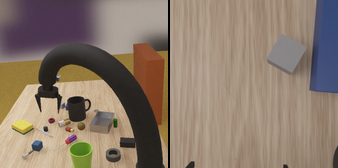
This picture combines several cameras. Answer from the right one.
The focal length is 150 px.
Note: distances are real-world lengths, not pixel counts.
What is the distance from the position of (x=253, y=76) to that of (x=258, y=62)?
1.6cm

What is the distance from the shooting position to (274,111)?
16.1 cm

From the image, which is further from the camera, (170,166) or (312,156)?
(170,166)

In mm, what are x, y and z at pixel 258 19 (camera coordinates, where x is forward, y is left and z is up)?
(163, -5, 70)

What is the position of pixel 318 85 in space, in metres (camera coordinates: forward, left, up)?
(0.132, -0.057, -0.001)

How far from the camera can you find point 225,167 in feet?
0.550

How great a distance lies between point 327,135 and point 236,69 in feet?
0.387

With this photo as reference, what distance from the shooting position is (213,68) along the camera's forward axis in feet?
0.556

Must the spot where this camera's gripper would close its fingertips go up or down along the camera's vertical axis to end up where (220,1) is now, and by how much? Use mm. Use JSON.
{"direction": "up", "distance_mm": 167}

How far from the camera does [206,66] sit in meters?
0.171

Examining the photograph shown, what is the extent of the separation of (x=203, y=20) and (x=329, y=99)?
163 millimetres

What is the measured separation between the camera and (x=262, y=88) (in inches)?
6.40

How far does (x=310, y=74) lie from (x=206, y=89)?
115mm

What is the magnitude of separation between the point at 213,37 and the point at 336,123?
16.1cm

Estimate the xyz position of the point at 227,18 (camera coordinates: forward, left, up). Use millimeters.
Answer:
(167, 30, 73)

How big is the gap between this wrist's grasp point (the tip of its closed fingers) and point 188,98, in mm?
92

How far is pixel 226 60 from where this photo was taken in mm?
168

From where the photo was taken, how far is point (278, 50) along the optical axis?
13.5cm

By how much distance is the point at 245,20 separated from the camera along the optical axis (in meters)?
0.165

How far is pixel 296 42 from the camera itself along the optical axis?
0.435 feet

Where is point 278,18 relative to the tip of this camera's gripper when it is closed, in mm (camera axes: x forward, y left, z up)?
(24, -40, 144)

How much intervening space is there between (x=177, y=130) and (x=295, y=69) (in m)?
0.152

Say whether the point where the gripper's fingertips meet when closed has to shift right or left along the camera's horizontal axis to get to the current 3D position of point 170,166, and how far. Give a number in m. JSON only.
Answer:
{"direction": "left", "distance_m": 0.084}
